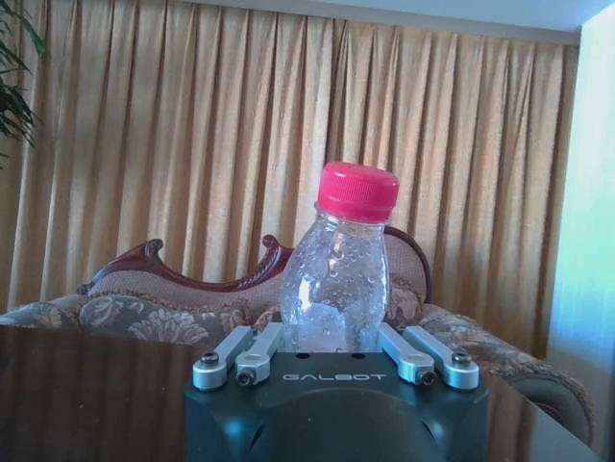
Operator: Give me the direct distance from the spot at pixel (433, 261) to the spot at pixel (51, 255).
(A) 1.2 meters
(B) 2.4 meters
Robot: (B)
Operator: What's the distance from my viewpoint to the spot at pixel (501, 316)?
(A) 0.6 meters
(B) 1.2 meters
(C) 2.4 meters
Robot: (C)
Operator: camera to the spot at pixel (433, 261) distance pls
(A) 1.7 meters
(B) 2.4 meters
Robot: (B)
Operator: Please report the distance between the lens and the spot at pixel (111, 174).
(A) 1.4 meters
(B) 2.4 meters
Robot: (B)
